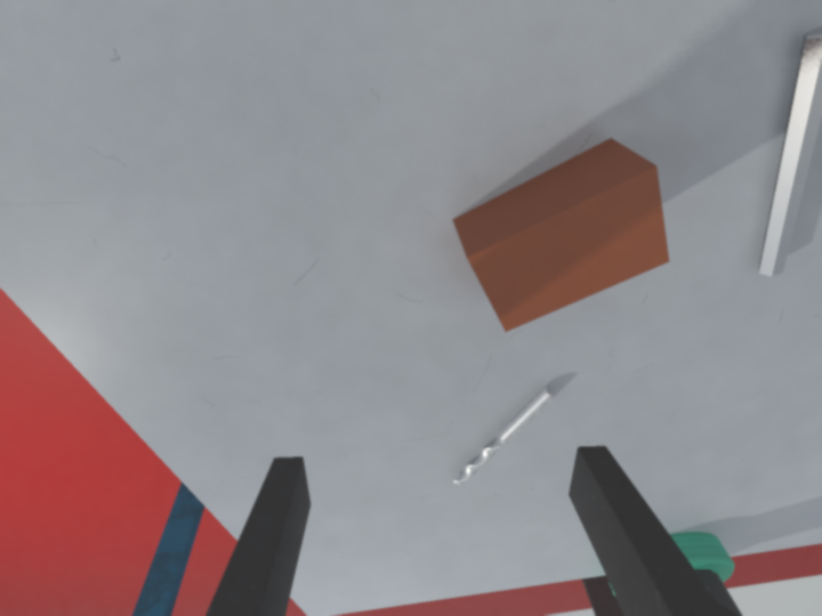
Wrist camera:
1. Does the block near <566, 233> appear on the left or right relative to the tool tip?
right
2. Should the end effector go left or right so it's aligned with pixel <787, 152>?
right
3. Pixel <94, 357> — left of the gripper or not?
yes
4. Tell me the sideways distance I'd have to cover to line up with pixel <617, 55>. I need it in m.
right by 0.043 m
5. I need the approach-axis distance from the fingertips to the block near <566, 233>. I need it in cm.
1.3 cm
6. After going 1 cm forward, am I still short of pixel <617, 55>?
yes
